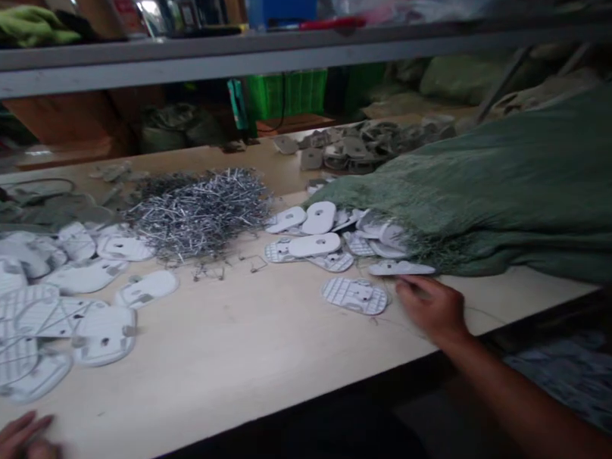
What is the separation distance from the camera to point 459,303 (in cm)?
39.3

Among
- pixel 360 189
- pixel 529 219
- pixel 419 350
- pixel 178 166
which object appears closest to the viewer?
pixel 419 350

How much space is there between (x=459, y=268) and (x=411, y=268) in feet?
0.388

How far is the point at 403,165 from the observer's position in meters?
0.694

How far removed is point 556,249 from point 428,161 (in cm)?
35.6

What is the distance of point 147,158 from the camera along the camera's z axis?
3.143 ft

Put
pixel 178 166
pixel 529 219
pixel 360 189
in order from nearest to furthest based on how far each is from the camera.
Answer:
pixel 529 219, pixel 360 189, pixel 178 166

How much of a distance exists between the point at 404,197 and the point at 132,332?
0.625 metres

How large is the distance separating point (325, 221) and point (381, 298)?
0.837ft

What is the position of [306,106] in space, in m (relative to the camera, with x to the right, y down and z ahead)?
(-0.018, -1.558, 2.440)

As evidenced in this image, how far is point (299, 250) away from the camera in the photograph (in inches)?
21.23

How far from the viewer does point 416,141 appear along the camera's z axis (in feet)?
3.068

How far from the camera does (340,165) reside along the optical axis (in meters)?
0.901

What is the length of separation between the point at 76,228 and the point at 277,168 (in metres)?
0.670

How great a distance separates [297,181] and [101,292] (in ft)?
2.255

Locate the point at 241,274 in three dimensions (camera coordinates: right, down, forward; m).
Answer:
(-0.138, 0.127, 0.493)

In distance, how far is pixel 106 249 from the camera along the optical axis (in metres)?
0.503

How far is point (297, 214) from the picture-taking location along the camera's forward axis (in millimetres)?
623

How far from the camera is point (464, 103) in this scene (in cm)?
201.8

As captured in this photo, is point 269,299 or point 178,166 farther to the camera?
point 178,166

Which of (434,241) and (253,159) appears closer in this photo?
(434,241)

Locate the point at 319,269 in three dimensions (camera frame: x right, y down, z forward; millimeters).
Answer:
(25, 114, 510)
